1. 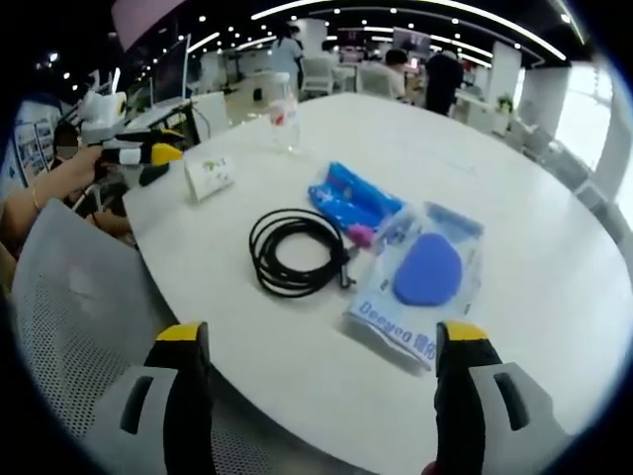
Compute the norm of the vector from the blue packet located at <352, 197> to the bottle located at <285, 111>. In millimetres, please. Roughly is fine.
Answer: 240 mm.
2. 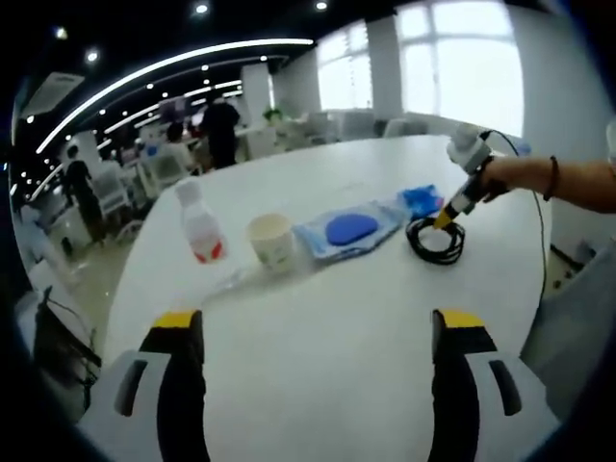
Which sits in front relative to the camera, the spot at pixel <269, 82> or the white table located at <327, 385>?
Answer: The white table located at <327, 385>.
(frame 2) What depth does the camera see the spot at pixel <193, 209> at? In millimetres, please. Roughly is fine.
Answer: 223 mm.
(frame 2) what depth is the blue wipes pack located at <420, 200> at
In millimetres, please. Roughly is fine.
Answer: 446 mm.
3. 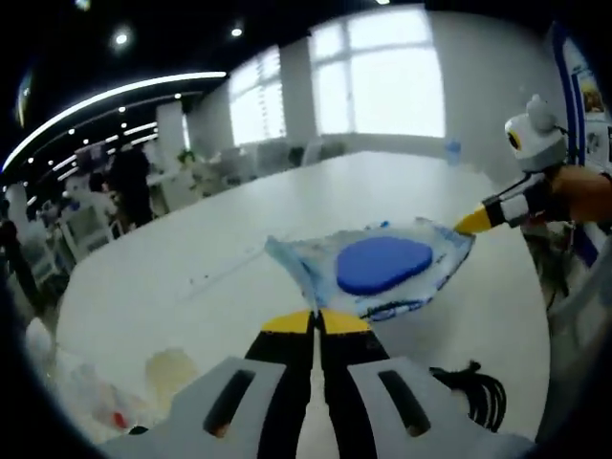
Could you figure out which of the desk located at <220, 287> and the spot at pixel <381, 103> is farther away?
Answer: The spot at pixel <381, 103>.
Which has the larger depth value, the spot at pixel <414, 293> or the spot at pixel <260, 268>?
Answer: The spot at pixel <260, 268>.
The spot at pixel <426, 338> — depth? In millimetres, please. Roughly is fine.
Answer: 190 mm.
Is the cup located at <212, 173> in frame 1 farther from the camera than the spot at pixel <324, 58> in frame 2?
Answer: No.
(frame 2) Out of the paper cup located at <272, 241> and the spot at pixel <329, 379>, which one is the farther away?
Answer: The paper cup located at <272, 241>.
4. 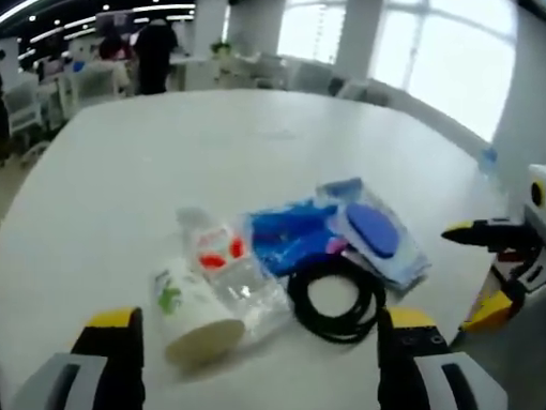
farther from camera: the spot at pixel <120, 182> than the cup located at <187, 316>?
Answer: Yes.
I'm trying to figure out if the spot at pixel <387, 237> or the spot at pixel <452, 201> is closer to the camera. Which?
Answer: The spot at pixel <387, 237>.
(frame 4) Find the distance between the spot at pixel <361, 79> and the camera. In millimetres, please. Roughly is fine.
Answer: 2510 mm.
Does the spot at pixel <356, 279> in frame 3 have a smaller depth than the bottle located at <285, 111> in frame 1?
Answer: Yes.
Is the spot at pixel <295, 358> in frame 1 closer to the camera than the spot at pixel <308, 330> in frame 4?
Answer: Yes.
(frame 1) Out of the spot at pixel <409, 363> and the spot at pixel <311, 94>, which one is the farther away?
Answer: The spot at pixel <311, 94>.
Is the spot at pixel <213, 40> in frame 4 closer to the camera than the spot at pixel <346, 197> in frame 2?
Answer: No.
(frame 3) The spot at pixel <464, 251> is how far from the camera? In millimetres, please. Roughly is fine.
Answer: 176 mm.
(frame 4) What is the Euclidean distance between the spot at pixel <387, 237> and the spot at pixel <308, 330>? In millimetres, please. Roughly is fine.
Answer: 197 mm.
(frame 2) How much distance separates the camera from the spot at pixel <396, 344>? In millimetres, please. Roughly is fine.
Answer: 196 mm.
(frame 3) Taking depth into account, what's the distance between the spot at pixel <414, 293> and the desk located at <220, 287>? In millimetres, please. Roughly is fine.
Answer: 301 mm.
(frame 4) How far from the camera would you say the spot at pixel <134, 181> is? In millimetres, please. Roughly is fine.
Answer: 341 mm.
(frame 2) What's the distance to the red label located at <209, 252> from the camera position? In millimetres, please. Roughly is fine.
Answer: 246 mm.
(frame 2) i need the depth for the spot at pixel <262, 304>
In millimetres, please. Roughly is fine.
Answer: 264 mm.
